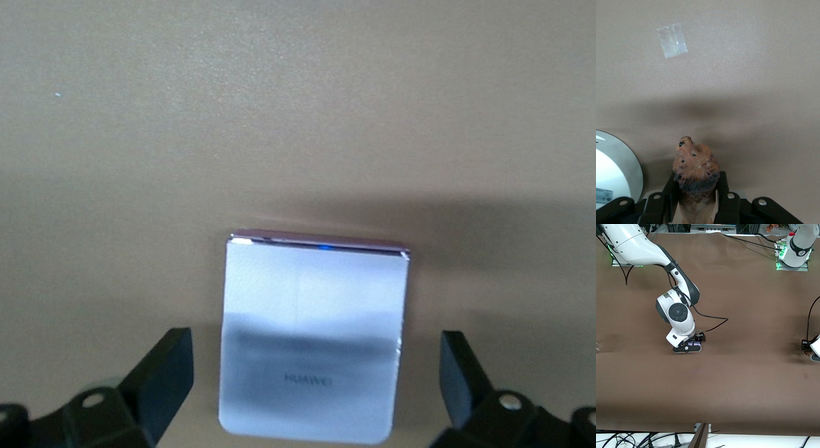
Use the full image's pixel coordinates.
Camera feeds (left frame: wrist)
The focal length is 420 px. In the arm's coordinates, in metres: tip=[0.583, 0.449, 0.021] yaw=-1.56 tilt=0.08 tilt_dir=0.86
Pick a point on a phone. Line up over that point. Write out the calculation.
Phone: at (314, 339)
Spot straight below the gripper: (324, 329)
Offset right in the image ≈ -0.004 m
Offset up in the image ≈ -0.004 m
Image right, in the arm's axes = (cos(yaw), sin(yaw)) = (cos(-1.56), sin(-1.56)) = (0.011, -1.000)
Image up, in the arm's axes = (-sin(yaw), cos(yaw)) = (1.000, 0.011)
Move = offset right * image right + offset up * image up = -0.004 * (0.011, -1.000) + (-0.004) * (1.000, 0.011) = (-0.004, 0.004) m
New position = tip + move = (0.583, 0.449) + (-0.004, 0.004) = (0.579, 0.453) m
Distance to move = sqrt((-0.004)^2 + 0.004^2) = 0.006 m
Already lined up (within 0.02 m)? 0.006 < 0.02, so yes
